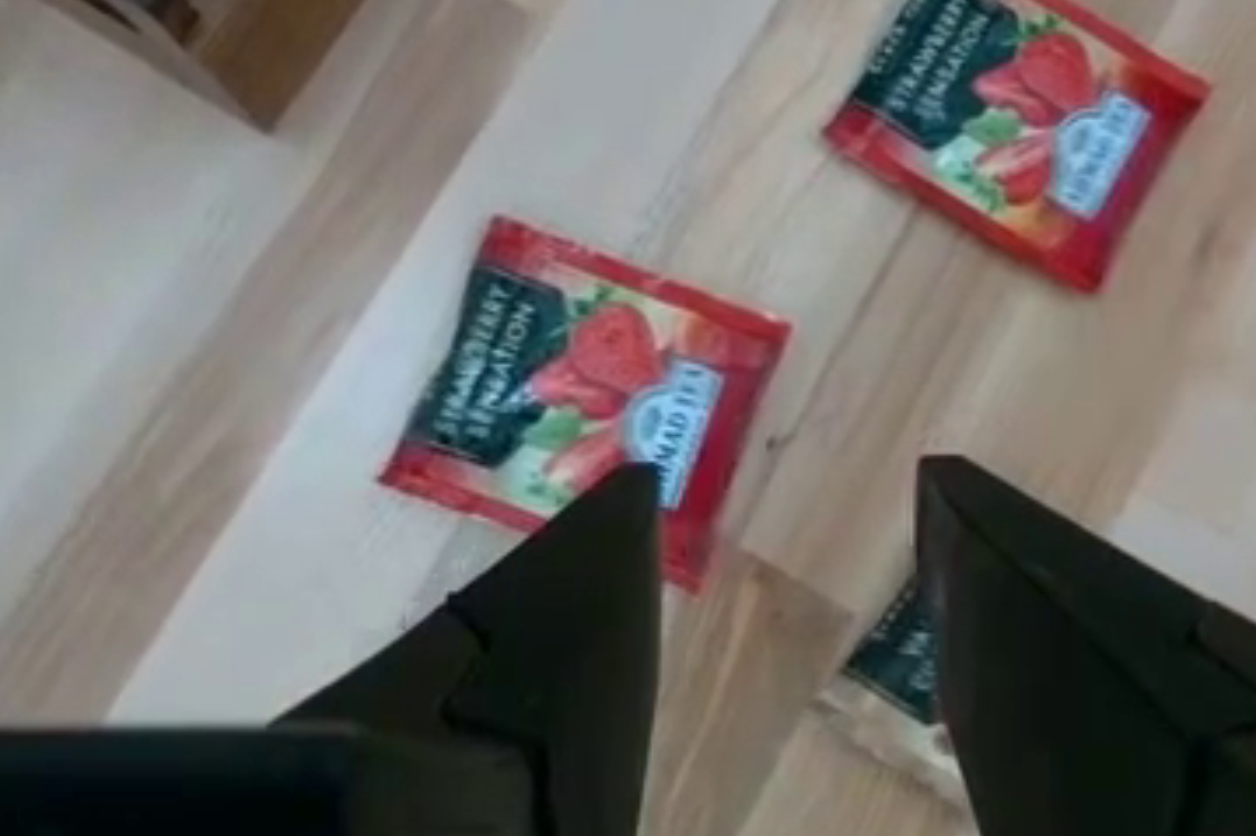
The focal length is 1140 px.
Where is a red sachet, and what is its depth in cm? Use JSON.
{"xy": [579, 372], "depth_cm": 25.5}
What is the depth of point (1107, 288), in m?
0.272
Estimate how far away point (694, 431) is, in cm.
25.7
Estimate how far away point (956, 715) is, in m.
0.093
